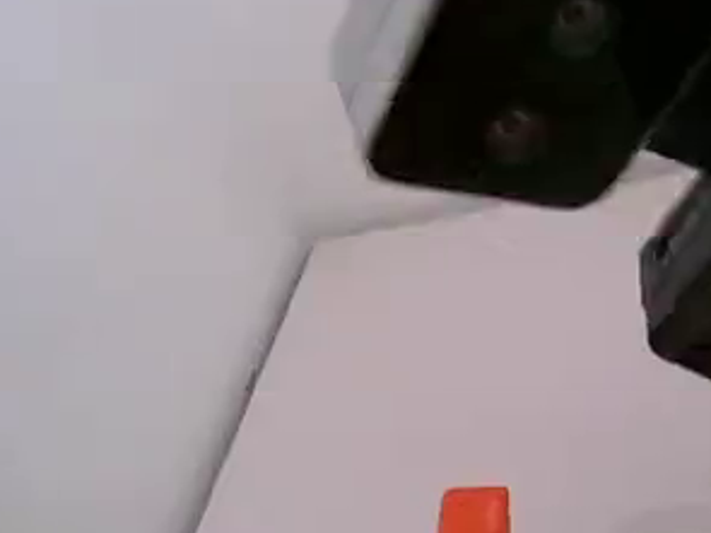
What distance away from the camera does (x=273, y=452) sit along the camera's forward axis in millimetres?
732

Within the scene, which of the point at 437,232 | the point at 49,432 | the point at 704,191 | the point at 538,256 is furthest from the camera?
the point at 437,232

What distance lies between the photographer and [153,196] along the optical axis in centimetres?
76.2

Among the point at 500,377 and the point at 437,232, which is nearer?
the point at 500,377

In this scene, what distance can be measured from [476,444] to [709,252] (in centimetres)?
53.4

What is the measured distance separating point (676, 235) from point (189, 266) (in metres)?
0.653

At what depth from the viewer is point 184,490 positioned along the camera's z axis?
2.293ft

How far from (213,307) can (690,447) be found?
1.346 ft

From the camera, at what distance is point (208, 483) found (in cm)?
72.2

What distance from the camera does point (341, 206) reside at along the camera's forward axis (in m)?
1.015

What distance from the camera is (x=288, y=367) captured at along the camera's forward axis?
0.836 m

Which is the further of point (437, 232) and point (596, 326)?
point (437, 232)

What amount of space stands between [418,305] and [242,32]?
1.026 feet

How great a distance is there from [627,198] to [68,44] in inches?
20.31

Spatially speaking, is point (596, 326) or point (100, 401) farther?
point (596, 326)

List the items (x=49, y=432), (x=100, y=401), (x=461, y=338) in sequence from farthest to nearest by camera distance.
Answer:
(x=461, y=338)
(x=100, y=401)
(x=49, y=432)

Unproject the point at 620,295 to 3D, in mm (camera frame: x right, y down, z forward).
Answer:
(220, 24, 761)

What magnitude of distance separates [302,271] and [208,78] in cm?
21.3

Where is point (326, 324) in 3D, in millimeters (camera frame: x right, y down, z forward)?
(-25, 54, 879)

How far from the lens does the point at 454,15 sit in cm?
11.3

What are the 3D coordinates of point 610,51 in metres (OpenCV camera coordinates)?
(0.033, -0.028, 0.121)

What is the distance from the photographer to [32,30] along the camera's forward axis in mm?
662

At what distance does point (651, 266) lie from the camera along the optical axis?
16.3 cm
